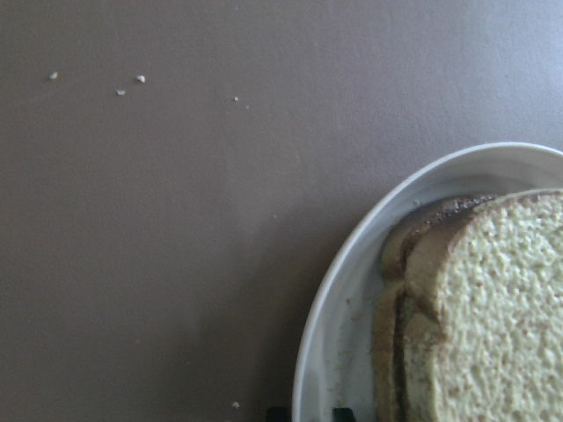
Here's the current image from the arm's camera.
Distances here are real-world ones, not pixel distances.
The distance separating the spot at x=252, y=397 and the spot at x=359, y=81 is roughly 14 cm.
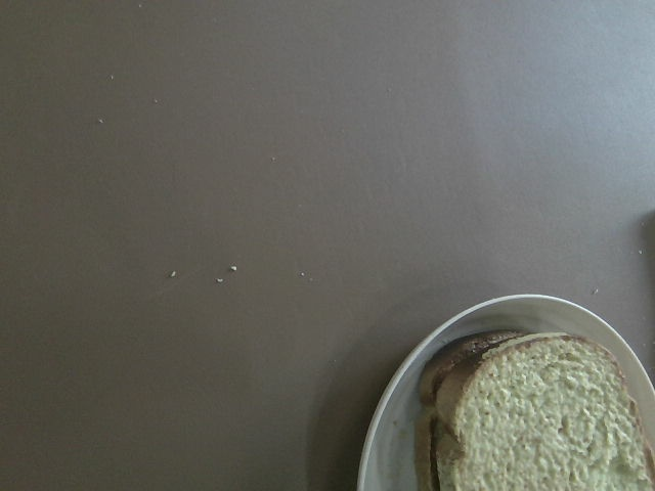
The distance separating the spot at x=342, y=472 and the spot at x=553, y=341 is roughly 12 cm.
